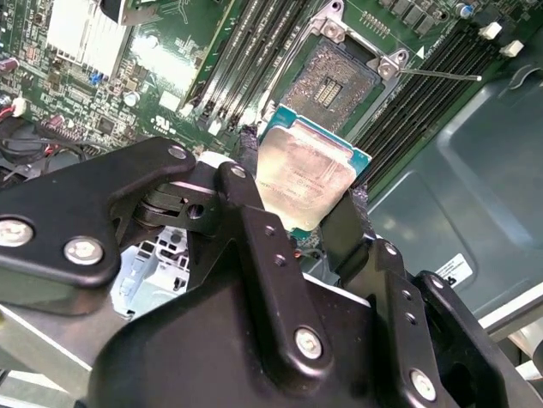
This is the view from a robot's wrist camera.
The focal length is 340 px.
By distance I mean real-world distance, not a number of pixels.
Euclidean the point at x=190, y=181–the point at x=214, y=85 - 6 inches
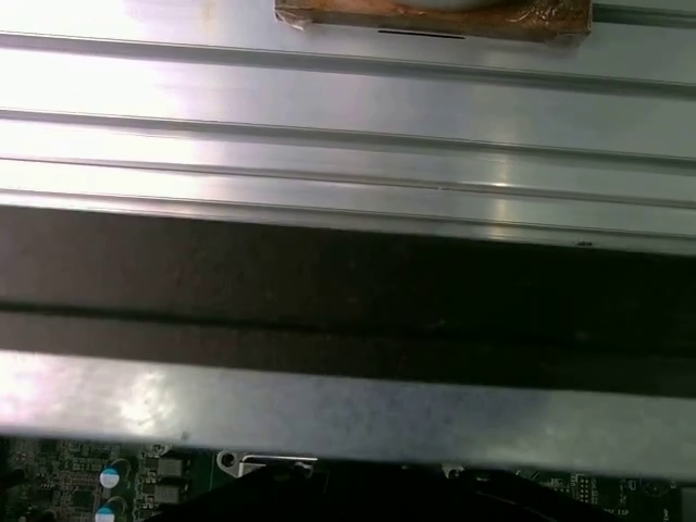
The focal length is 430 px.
Euclidean the point at x=299, y=16–the point at x=439, y=108 - 3 inches
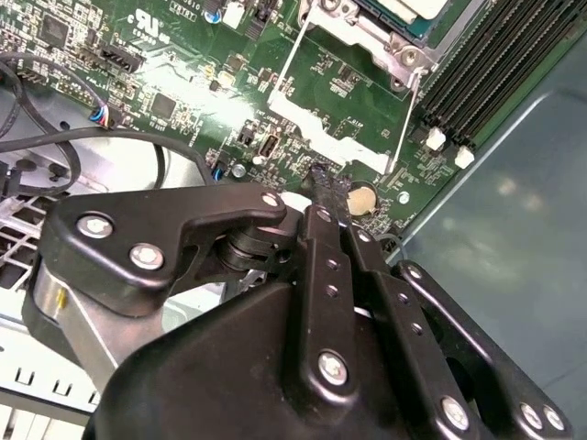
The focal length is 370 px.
Euclidean the point at x=76, y=72–the point at x=412, y=340 - 8 inches
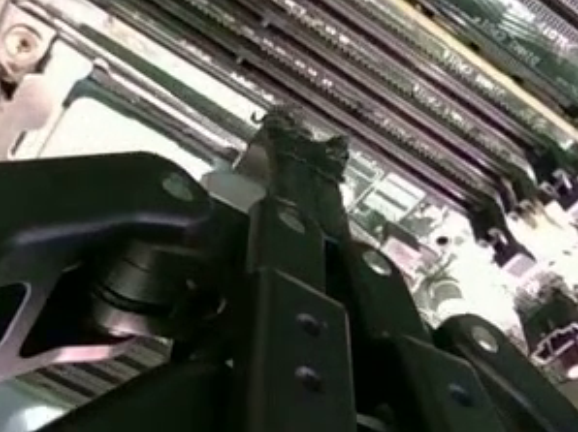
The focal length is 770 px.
Euclidean the point at x=154, y=322–the point at x=144, y=18 - 3 inches
